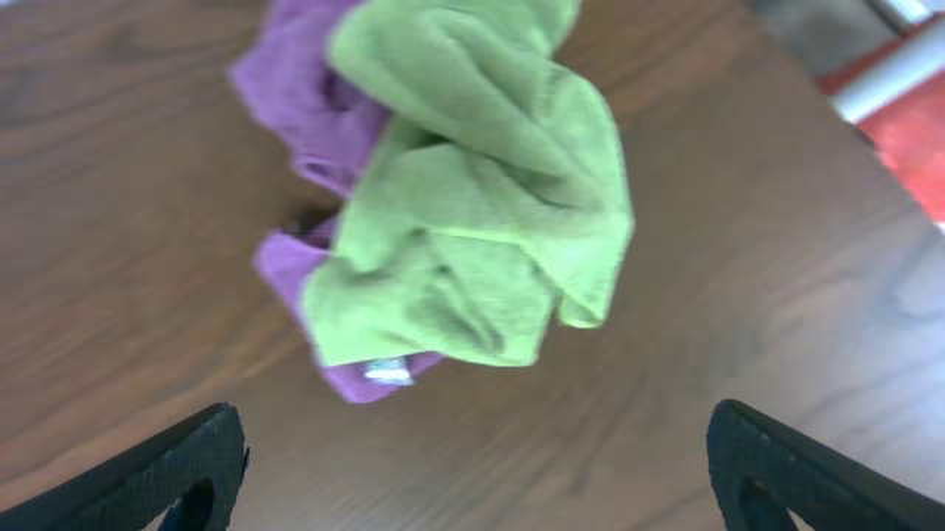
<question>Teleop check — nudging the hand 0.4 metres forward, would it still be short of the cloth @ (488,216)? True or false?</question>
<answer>false</answer>
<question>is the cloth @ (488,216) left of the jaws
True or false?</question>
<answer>false</answer>
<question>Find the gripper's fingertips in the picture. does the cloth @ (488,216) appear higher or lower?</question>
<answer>higher</answer>
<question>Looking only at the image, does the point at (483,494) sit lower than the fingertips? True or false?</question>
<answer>true</answer>
